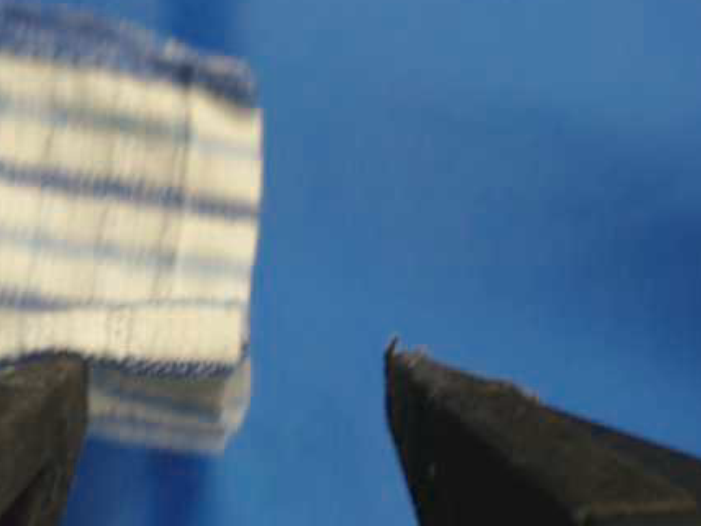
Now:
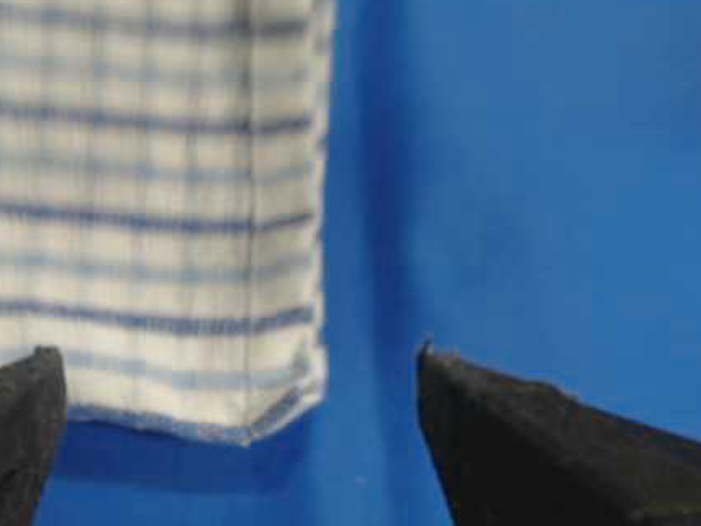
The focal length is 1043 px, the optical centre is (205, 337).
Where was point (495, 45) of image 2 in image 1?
[345, 198]
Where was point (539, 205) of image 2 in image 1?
[374, 416]
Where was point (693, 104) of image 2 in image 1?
[575, 292]
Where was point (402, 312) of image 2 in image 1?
out of view
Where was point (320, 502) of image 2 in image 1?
out of view
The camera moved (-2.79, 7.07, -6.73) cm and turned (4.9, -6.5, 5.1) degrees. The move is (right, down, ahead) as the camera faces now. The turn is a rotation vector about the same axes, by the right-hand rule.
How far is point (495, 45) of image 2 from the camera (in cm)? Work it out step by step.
Match in image 1: (345, 198)
Lens distortion: small
Corrected for the turn = (345, 198) rotated by (-4.9, 6.5, -5.1) degrees = (457, 269)
Shift in y = 269 - 45 = 224 px
Pixels from centre = 269 - 337 = -68 px
Depth = (focal length · move down - pixels from centre · move ahead) / shift = (1043 · 7.07 - (-68) · (-6.73)) / 224 = (7374.01 - 457.64) / 224 = 6916.37 / 224 = 30.9 cm
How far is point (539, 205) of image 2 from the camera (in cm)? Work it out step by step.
Match in image 1: (374, 416)
Lens distortion: small
Corrected for the turn = (374, 416) rotated by (-4.9, 6.5, -5.1) degrees = (511, 488)
Shift in y = 488 - 205 = 283 px
Pixels from centre = 488 - 337 = 151 px
Depth = (focal length · move down - pixels from centre · move ahead) / shift = (1043 · 7.07 - 151 · (-6.73)) / 283 = (7374.01 - (-1016.23)) / 283 = 8390.24 / 283 = 29.6 cm
